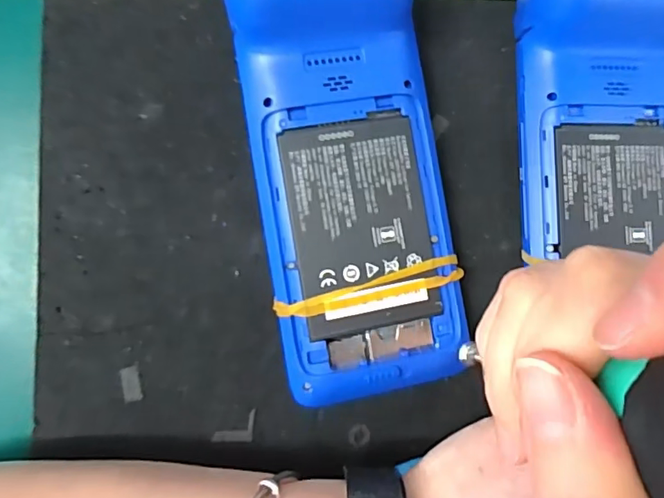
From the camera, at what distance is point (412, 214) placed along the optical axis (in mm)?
222

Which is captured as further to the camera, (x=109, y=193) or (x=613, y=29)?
(x=109, y=193)

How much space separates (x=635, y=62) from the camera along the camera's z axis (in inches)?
8.48

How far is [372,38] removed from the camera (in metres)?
0.21

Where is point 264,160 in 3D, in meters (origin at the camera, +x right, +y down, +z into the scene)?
(-0.029, -0.039, 0.224)

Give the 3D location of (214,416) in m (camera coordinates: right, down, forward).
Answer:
(-0.049, 0.071, 0.240)

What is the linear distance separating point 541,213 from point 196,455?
0.19 m

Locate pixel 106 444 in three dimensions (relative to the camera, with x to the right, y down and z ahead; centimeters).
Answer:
(-9.3, 8.1, 23.9)

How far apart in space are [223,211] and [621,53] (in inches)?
7.78

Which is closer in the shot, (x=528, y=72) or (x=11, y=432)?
(x=528, y=72)

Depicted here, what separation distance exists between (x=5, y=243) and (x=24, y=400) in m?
0.07

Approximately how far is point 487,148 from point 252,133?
0.368 ft

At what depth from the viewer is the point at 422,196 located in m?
0.22

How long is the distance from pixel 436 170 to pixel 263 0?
101 mm

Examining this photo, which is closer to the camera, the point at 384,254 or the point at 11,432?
the point at 384,254

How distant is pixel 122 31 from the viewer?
0.24 m

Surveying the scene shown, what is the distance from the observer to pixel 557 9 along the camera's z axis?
205 millimetres

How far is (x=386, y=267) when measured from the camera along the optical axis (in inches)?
8.77

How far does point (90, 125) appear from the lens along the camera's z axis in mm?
237

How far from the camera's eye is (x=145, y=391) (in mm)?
241

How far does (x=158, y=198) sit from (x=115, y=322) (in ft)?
0.18
